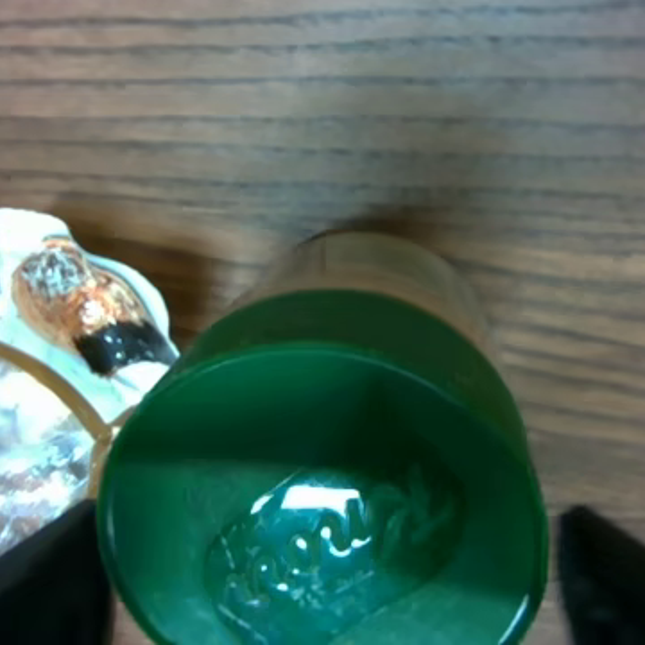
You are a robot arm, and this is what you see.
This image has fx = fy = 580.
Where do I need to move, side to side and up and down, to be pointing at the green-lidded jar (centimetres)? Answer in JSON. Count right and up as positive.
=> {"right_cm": -0.3, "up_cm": 1.4}
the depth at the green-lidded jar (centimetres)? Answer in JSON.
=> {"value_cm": 8.0}
